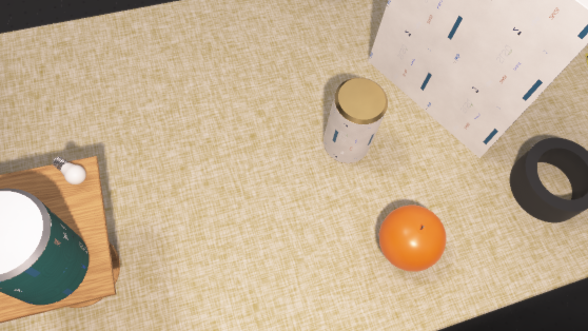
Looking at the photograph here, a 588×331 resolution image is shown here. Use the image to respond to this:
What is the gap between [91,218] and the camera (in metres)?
0.519

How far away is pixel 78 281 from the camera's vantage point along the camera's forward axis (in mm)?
482

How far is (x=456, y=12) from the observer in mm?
601

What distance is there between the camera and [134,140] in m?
0.719

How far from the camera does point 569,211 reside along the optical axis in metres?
0.667

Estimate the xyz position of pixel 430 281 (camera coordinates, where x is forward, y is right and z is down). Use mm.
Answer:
(665, 177, 151)

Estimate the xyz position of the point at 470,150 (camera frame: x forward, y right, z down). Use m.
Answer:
(0.747, 0.257, -0.022)

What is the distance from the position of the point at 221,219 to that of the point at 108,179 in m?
0.160

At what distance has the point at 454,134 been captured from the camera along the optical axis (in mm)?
751

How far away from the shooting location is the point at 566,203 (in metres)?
0.670

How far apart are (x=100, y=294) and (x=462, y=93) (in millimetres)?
496

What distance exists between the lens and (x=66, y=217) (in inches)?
20.38

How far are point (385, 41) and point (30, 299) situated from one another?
1.771 feet

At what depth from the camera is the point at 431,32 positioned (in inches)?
25.71

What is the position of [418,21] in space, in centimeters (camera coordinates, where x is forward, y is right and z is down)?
(65.8, 15.9, -18.2)
